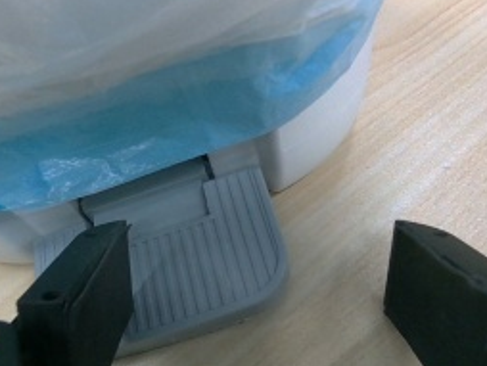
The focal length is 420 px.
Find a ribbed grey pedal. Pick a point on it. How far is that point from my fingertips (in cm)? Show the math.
Where the fingertips would meet: pixel (261, 248), depth: about 11.4 cm
Ribbed grey pedal: pixel (208, 263), depth: about 11.1 cm
Forward = object depth - fingertip depth = 11.1 - 11.4 = -0.3 cm
Right of the fingertips: about -1.4 cm
Down from the fingertips: about 0.4 cm
Straight-line distance = sqrt(forward^2 + right^2 + down^2) = sqrt((-0.3)^2 + (-1.4)^2 + 0.4^2) = 1.5 cm
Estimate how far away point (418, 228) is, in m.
0.085
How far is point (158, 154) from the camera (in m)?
0.100
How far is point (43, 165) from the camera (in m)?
0.096
